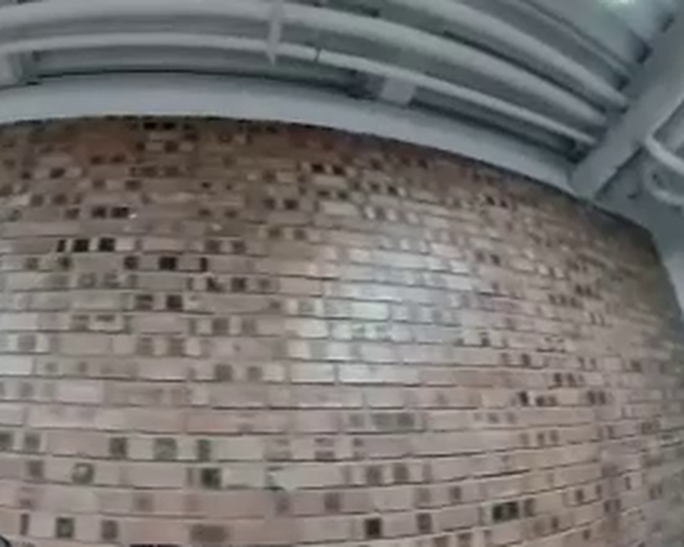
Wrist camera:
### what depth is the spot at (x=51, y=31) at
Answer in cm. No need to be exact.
102 cm

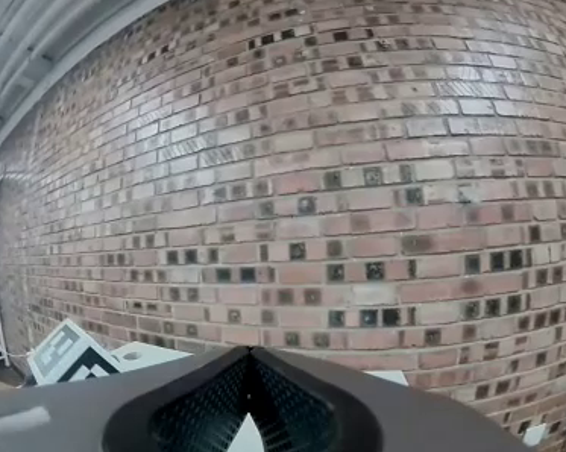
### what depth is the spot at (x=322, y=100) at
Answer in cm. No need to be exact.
62 cm

